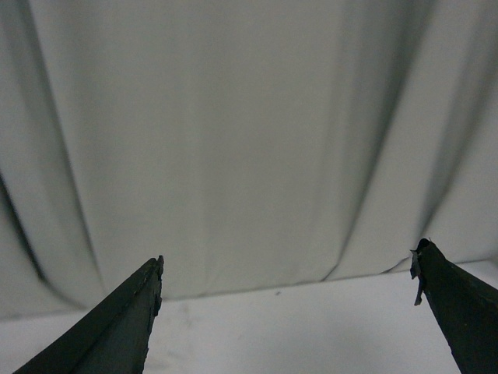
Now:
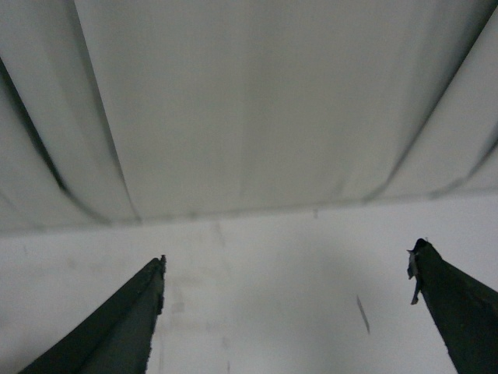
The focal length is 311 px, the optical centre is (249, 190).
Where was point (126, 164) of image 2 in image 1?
[101, 255]
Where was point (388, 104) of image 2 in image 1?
[323, 199]
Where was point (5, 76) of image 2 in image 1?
[5, 190]
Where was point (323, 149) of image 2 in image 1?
[274, 236]
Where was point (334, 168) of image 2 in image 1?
[287, 252]
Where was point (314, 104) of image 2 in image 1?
[260, 202]
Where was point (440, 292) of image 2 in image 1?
on the gripper
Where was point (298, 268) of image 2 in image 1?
[258, 348]
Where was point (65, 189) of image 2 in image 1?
[43, 278]
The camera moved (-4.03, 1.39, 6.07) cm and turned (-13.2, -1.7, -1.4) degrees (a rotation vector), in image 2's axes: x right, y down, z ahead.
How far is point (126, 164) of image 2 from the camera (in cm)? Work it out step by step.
In image 1: (101, 255)
Lens distortion: small
With the camera's turn undone = (101, 255) rotated by (13.2, 1.7, 1.4) degrees = (114, 179)
Parallax in y = 179 - 164 = 15 px
Pixels from centre = 179 - 190 = -11 px
Depth = (focal length * move down - pixels from centre * move ahead) / parallax = (311 * 1.39 - (-11) * 6.07) / 15 = (432.29 - (-66.77)) / 15 = 499.06 / 15 = 33.3 cm
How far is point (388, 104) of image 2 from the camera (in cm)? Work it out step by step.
In image 1: (323, 199)
Lens distortion: small
With the camera's turn undone = (323, 199) rotated by (13.2, 1.7, 1.4) degrees = (335, 128)
Parallax in x = 335 - 388 = -53 px
Pixels from centre = 335 - 249 = 86 px
Depth = (focal length * move right - pixels from centre * move ahead) / parallax = (311 * (-4.03) - 86 * 6.07) / (-53) = (-1253.33 - 522.02) / (-53) = -1775.35 / (-53) = 33.5 cm
